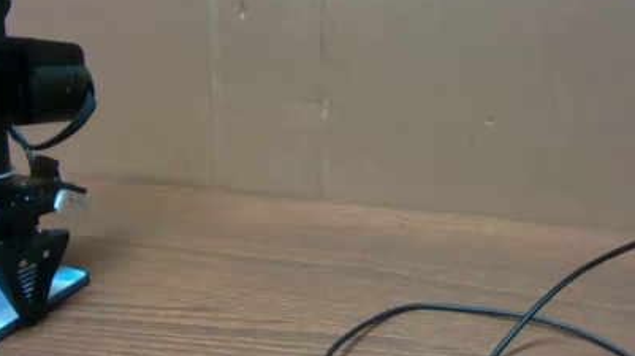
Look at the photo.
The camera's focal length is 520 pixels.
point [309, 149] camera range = 24 inches
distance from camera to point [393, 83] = 22 inches
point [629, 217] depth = 21 inches
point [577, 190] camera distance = 21 inches
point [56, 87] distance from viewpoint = 16 inches
